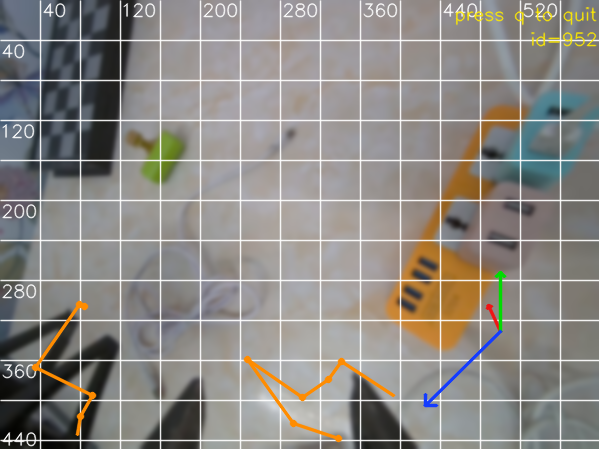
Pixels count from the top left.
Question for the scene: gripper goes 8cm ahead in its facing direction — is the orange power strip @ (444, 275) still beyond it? yes
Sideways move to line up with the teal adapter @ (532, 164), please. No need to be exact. right: 13cm
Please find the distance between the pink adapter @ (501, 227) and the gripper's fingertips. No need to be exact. around 14cm
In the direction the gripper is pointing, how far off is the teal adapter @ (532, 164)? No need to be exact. around 9cm
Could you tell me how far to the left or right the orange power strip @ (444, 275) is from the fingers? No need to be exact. right: 11cm
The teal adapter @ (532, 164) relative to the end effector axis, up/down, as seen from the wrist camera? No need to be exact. up: 5cm
